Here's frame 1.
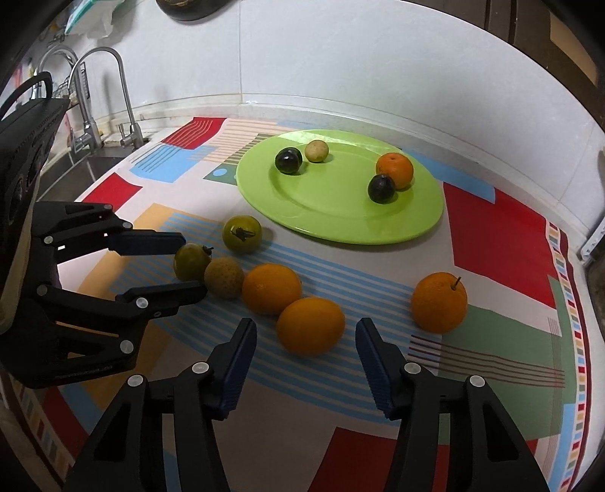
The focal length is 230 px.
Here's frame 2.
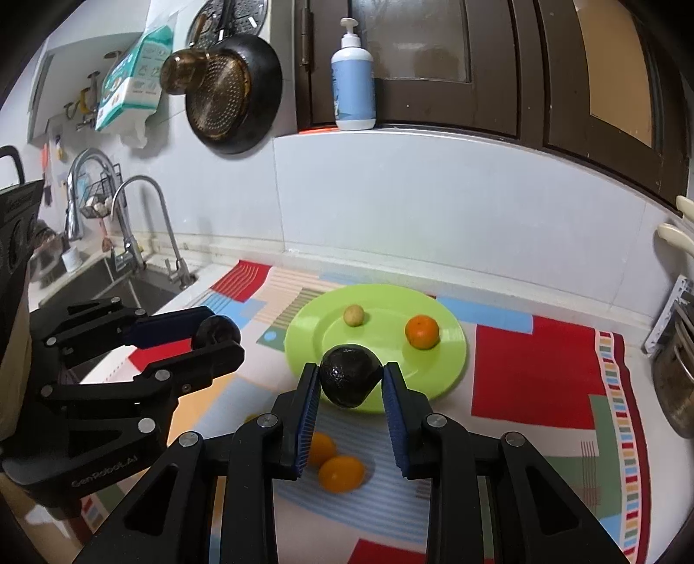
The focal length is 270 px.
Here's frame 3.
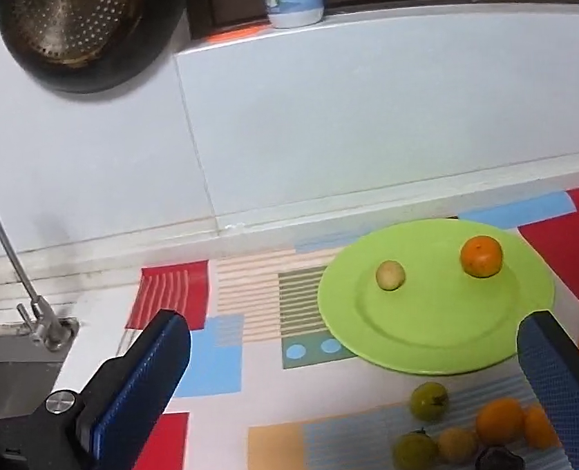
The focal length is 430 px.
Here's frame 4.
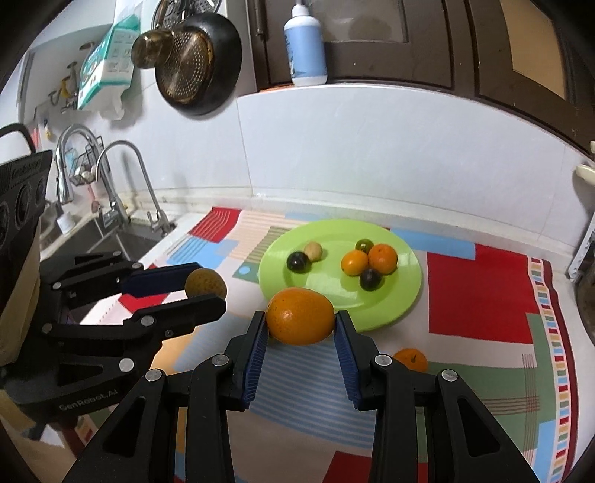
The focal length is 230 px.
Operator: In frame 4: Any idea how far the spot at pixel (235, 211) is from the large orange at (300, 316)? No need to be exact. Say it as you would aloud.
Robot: sixteen inches
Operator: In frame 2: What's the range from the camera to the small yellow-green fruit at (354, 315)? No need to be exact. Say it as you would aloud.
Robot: thirteen inches
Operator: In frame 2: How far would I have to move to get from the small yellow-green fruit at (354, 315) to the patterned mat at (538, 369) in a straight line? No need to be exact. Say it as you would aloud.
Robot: ten inches
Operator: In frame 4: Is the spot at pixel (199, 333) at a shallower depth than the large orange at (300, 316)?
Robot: no
